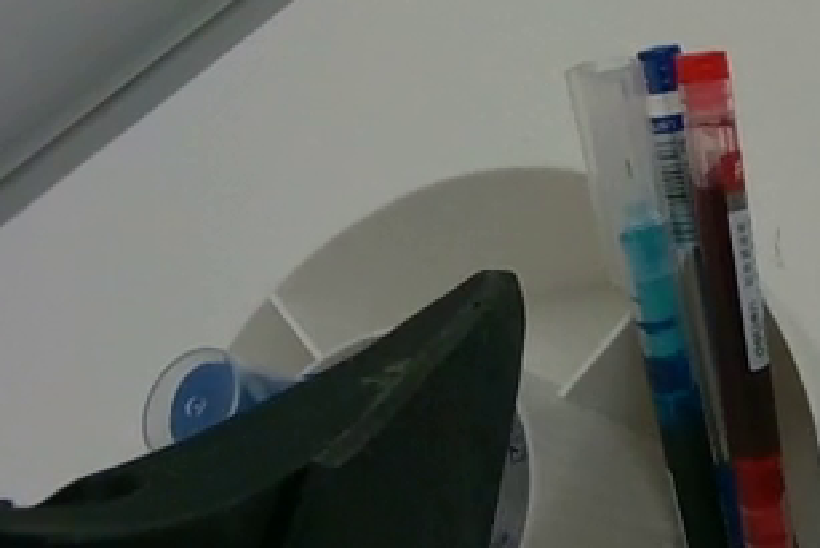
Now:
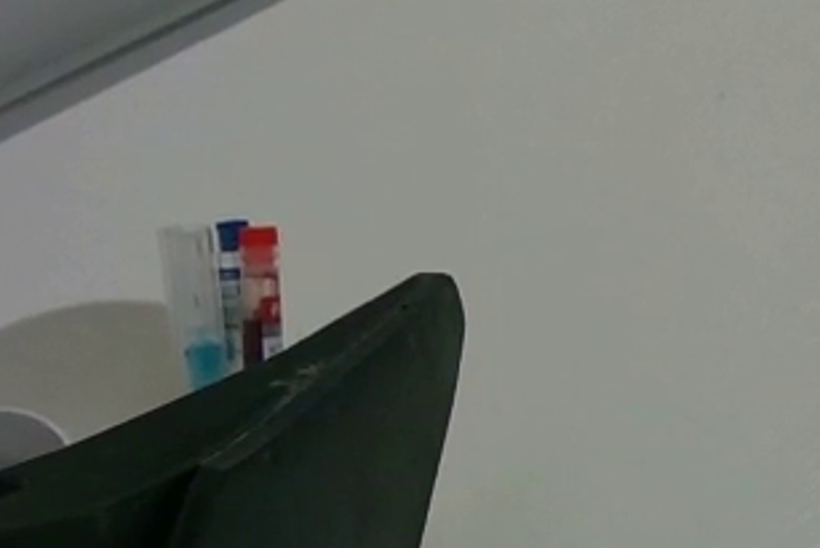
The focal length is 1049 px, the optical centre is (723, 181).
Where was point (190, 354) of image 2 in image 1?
[629, 239]
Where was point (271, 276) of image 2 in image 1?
[726, 123]
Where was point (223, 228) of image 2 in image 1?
[647, 60]
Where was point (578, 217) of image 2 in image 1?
out of view
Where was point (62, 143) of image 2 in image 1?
out of view
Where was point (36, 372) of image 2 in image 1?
[419, 268]
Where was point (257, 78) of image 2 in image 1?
out of view
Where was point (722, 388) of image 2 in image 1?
out of view
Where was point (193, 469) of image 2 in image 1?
on the gripper
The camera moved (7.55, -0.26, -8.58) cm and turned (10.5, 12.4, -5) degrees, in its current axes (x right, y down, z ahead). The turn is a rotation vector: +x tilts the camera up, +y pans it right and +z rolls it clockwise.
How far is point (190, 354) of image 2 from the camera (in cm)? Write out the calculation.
Same point in image 1: (629, 239)
Lens distortion: small
With the camera's turn undone = (629, 239) rotated by (-10.5, -12.4, 5) degrees = (371, 424)
Shift in x = 371 − 190 = 181 px
Pixels from centre = 371 − 723 = -352 px
Depth = (focal length × move right − pixels from centre × move ahead) ÷ shift = (1049 × 7.55 − (-352) × (-8.58)) ÷ 181 = (7919.95 − 3020.16) ÷ 181 = 4899.79 ÷ 181 = 27.1 cm
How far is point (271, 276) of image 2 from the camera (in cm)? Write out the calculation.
Same point in image 1: (726, 123)
Lens distortion: small
With the camera's turn undone = (726, 123) rotated by (-10.5, -12.4, 5) degrees = (491, 308)
Shift in x = 491 − 271 = 220 px
Pixels from centre = 491 − 723 = -232 px
Depth = (focal length × move right − pixels from centre × move ahead) ÷ shift = (1049 × 7.55 − (-232) × (-8.58)) ÷ 220 = (7919.95 − 1990.56) ÷ 220 = 5929.39 ÷ 220 = 27.0 cm
